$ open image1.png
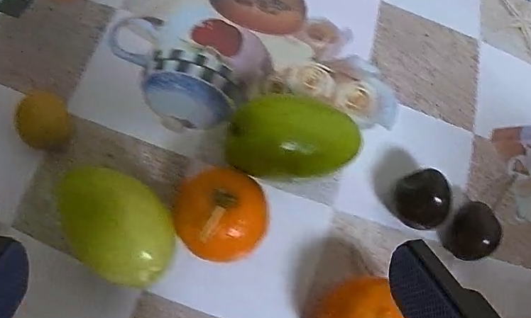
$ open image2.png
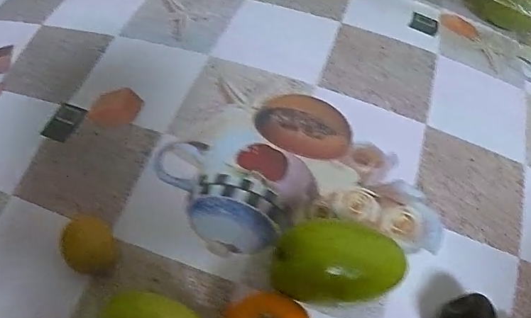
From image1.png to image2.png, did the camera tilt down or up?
up

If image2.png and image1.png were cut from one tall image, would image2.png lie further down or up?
up

